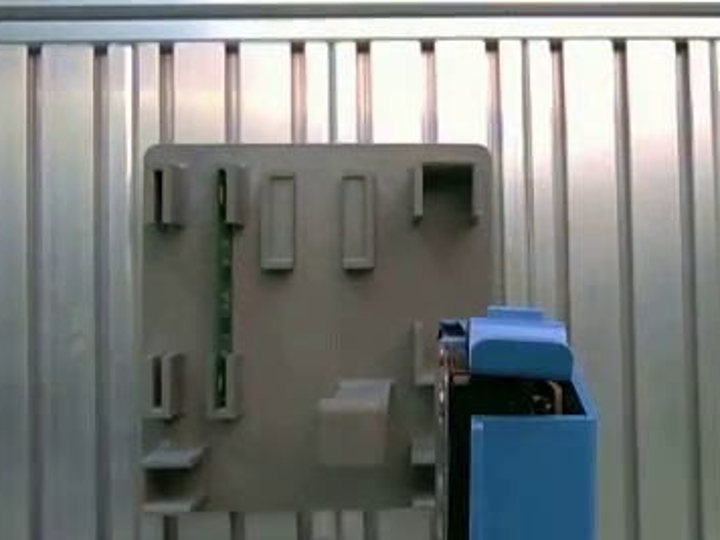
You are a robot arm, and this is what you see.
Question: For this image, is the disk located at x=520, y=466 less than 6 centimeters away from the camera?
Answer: nope

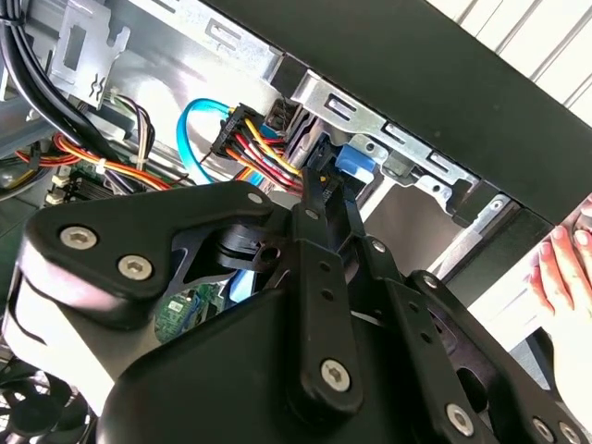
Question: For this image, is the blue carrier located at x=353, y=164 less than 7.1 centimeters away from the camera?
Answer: nope

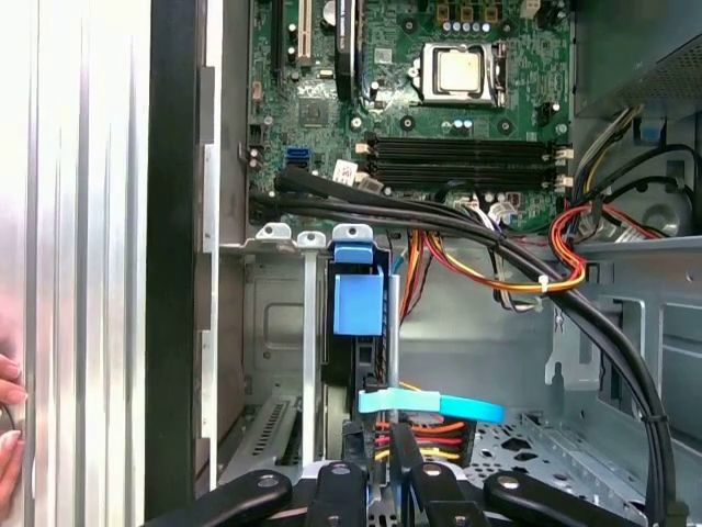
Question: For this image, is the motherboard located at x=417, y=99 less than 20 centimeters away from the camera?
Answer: nope

